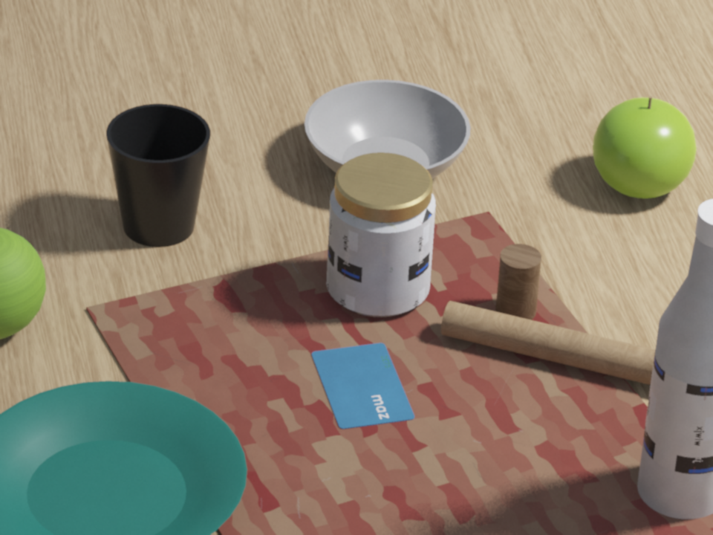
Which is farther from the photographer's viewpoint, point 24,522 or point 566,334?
point 566,334

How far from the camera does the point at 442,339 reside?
201.4cm

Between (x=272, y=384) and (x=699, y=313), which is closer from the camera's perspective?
(x=699, y=313)

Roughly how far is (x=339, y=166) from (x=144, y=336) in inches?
8.84

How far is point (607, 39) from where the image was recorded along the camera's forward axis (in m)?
2.347

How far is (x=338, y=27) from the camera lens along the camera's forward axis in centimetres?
234.6

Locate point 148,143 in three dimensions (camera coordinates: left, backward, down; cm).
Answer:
(15.6, -210.3, -9.3)

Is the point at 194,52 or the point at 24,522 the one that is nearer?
the point at 24,522

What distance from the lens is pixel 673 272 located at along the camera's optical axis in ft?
6.864

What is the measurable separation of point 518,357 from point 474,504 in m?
0.162

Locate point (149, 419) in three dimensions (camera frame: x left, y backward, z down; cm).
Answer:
(14.1, -191.1, 10.4)

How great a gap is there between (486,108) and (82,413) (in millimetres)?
506

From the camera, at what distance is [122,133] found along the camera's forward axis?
2.084 meters

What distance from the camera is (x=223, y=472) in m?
1.865

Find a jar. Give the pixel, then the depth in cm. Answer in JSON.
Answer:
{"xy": [380, 235], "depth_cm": 197.9}

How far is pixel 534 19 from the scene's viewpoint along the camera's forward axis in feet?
7.768

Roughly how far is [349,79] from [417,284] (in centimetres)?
31.4

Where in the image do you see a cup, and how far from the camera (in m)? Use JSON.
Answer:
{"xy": [158, 171], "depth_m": 2.037}

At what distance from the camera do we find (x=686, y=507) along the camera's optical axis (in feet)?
6.115
